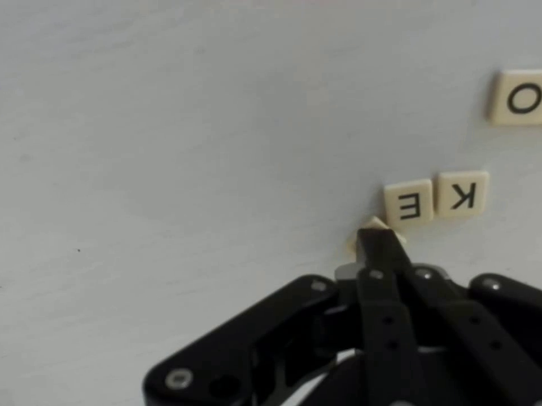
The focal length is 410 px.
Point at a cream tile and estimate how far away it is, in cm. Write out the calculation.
Location: (523, 89)
Edges: (522, 70), (522, 124)
Span in the image = 124 − 70 = 54 px
True span ≈ 1.9 cm
Distance = focal length × true span / span in the image = 410 × 1.9 / 54 = 14.4 cm
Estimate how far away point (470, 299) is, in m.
0.120
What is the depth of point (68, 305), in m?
0.197
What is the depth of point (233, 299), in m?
0.195
